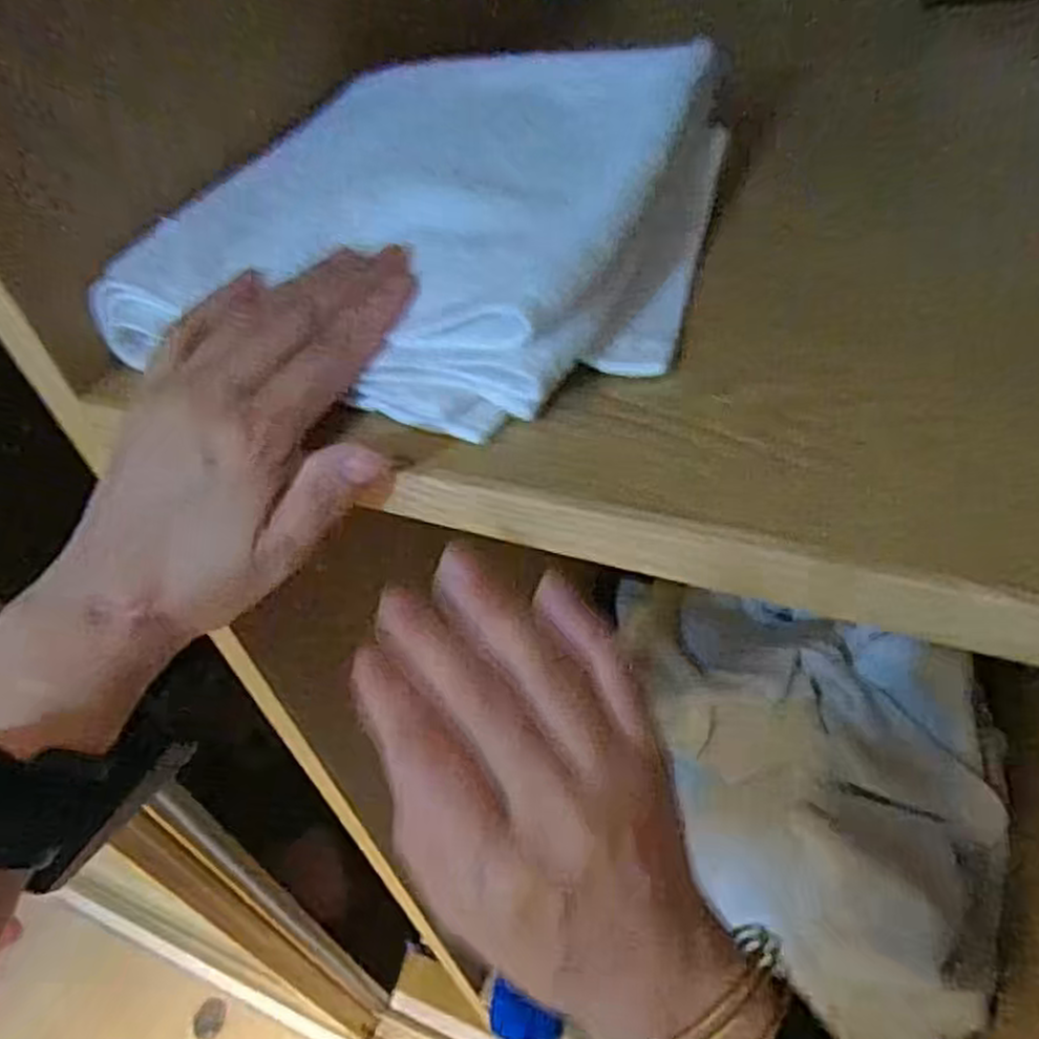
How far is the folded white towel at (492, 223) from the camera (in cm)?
30.9
